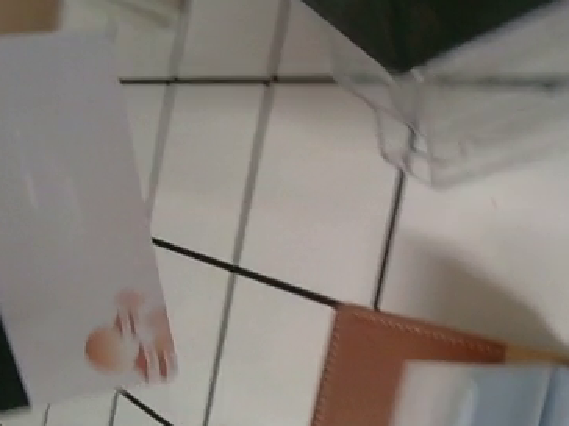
If I'm looking through this camera, how far away is the surface at (499, 47) (cm)? Round it. Say it as you would aloud.
twenty-two centimetres
What's the z-distance of the surface at (343, 186) from the camera (cm)? Round it. Say it as you would aloud.
twenty-eight centimetres
Camera distance of the surface at (25, 153) (cm)? Round it. Say it as you would aloud.
thirteen centimetres
The surface at (53, 92) is how far from the camera (cm)? Round it. Say it as you would aloud.
thirteen centimetres
How far off is the surface at (543, 303) from whoever took this picture (cm)? Round it. Say it as you would aloud.
twenty centimetres
Camera distance of the surface at (19, 91) (cm)? Round it. Say it as you would aloud.
thirteen centimetres
What is the distance between the surface at (343, 186) and the surface at (543, 303), measured point to point (cm)? Round it. Say it as you would aloud.
eleven centimetres
From where this photo was taken, how far away is the surface at (86, 139) (cm)? Round it. Say it as you would aloud.
thirteen centimetres
